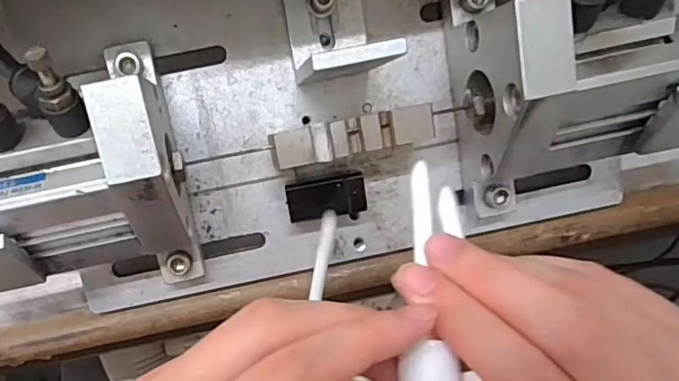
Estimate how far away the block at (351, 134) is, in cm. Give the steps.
Endpoints: (271, 152), (435, 122)
Actual span ≈ 7.2 cm
Span in pixels = √((435 − 271)² + (152 − 122)²) = 167 px
Focal length ≈ 550 px
Depth = focal length × actual span ÷ span in pixels = 550 × 7.2 ÷ 167 = 23.7 cm
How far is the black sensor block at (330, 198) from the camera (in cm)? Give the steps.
Endpoints: (285, 200), (366, 195)
Actual span ≈ 3.7 cm
Span in pixels = √((366 − 285)² + (200 − 195)²) = 81 px
Depth = focal length × actual span ÷ span in pixels = 550 × 3.7 ÷ 81 = 25.1 cm
